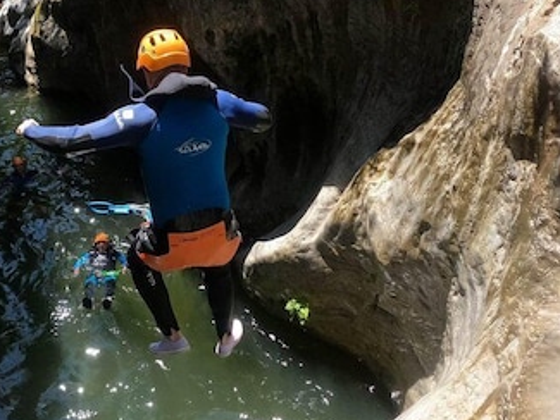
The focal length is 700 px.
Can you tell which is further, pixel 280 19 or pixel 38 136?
pixel 280 19

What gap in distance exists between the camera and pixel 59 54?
33.8 ft

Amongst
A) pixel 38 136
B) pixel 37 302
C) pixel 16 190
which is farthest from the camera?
pixel 16 190

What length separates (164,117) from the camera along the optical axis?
152 inches

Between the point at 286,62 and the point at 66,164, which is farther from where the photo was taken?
the point at 66,164

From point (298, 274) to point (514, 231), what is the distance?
2355 millimetres

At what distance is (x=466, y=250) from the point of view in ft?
14.2

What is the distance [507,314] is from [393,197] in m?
1.54

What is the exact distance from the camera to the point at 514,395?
3419 millimetres

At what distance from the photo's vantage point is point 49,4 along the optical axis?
35.0 feet

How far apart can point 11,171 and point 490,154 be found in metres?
6.57

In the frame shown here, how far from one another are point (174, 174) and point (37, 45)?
8099 millimetres

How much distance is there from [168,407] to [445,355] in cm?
215

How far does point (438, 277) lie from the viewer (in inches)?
184

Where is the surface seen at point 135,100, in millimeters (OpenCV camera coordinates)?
(-834, -630, 3923)

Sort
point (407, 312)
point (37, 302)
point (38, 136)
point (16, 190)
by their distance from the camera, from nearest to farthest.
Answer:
1. point (38, 136)
2. point (407, 312)
3. point (37, 302)
4. point (16, 190)

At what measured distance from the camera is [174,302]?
21.8 feet

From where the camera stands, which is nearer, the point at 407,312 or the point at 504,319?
the point at 504,319

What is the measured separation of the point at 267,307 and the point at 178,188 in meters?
2.61

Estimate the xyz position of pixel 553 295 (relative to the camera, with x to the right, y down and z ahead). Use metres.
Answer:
(1.14, 0.36, 3.37)

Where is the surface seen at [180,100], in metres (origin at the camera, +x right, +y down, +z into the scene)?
(-0.57, -0.62, 3.89)

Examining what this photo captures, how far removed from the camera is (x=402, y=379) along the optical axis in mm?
5406

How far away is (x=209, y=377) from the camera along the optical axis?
5.78m
